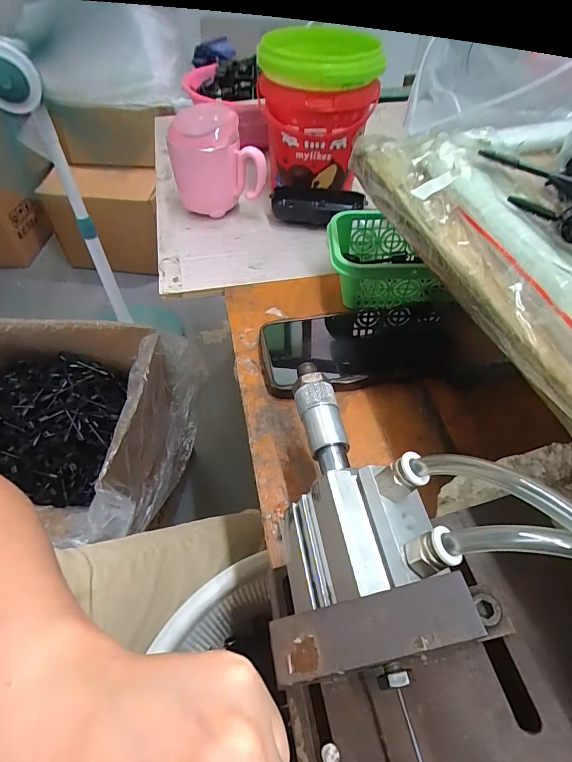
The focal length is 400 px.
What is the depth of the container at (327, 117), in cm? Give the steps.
Edge pixels: (322, 24), (323, 190)
Real size ≈ 19.2 cm
Apparent size = √((323 − 322)² + (190 − 24)²) = 166 px
Distance from the camera = focal length × real size / apparent size = 400 × 19.2 / 166 = 46.3 cm
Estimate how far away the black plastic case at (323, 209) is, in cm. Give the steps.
Edge pixels: (271, 201), (364, 208)
Real size ≈ 11.2 cm
Apparent size = √((364 − 271)² + (208 − 201)²) = 93 px
Distance from the camera = focal length × real size / apparent size = 400 × 11.2 / 93 = 48.2 cm
